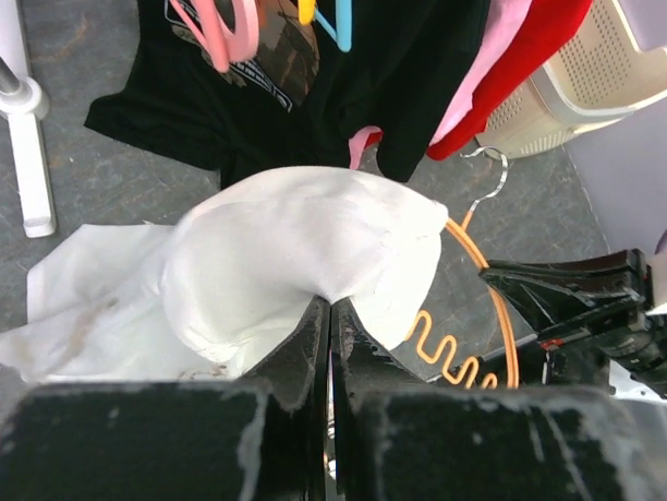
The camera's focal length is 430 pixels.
- Which has more distance from the camera: the spot at pixel <629, 262> or the spot at pixel <487, 342>? Answer in a sentence.
- Looking at the spot at pixel <487, 342> and the spot at pixel <629, 262>, the one further back is the spot at pixel <487, 342>.
- Quick one: depth of the spot at pixel <587, 81> in centimetres? Answer in a sentence.
- In this image, the depth of the spot at pixel <587, 81> is roughly 77.2 centimetres.
- Could you check if the spot at pixel <663, 203> is closer to the camera than 100 centimetres? Answer yes or no.
- yes
- Give me the depth of the spot at pixel <386, 147>. In centimetres, please. Answer in a sentence.
- Looking through the camera, the spot at pixel <386, 147> is about 48.8 centimetres away.
